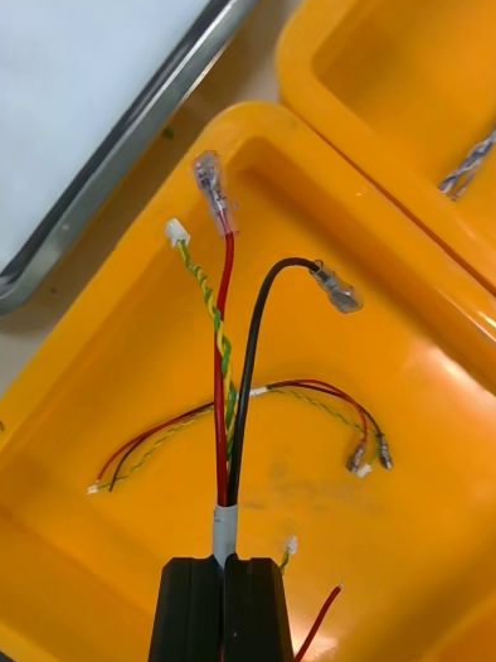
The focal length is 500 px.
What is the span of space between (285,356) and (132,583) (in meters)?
0.185

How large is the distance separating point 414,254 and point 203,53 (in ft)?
0.459

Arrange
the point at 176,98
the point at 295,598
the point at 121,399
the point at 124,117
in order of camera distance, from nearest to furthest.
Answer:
1. the point at 176,98
2. the point at 124,117
3. the point at 121,399
4. the point at 295,598

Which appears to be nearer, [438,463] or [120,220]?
[120,220]

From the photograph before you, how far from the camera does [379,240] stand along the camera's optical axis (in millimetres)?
223

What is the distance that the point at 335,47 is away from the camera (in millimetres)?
262

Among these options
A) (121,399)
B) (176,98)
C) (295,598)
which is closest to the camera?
(176,98)

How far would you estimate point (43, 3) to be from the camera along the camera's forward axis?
0.253m

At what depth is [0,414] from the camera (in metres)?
0.232

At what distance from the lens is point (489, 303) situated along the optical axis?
0.228m

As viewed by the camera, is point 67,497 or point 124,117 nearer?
point 124,117

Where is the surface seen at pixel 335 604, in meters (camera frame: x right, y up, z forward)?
(0.059, -0.183, 0.334)

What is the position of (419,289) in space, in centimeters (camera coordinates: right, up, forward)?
(8.3, 2.0, 24.5)

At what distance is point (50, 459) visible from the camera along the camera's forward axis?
12.05 inches

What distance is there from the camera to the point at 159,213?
215mm

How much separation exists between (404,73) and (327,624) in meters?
0.345

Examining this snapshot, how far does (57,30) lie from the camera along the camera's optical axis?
25.6cm

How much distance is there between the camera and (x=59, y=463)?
30.7 centimetres

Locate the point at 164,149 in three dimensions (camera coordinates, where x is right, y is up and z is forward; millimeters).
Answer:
(-47, 101, 275)

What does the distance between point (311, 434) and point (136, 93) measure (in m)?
0.219

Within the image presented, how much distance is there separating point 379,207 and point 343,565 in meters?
0.234

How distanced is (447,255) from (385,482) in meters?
0.158
